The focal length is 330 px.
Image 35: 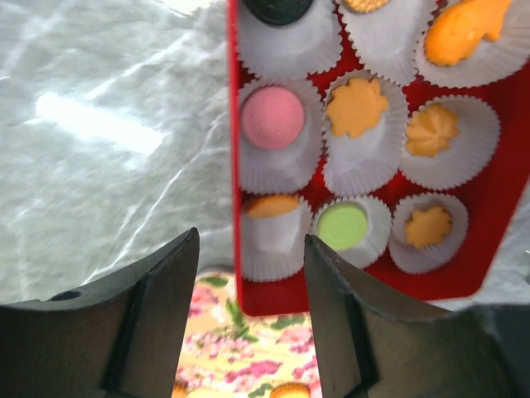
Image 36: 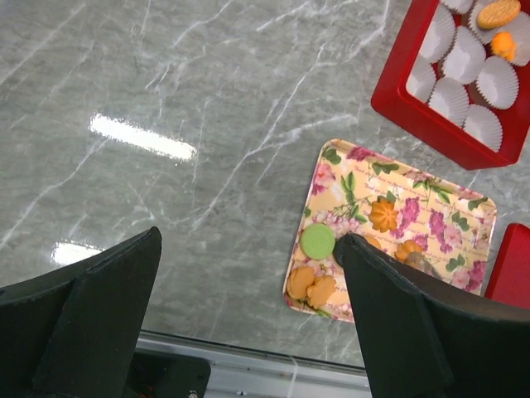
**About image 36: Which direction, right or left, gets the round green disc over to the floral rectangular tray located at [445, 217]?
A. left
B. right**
B

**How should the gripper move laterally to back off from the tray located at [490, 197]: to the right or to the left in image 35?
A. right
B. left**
B

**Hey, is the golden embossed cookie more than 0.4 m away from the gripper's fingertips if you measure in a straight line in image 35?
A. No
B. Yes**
A

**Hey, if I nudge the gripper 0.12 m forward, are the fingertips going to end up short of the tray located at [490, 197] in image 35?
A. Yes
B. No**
B

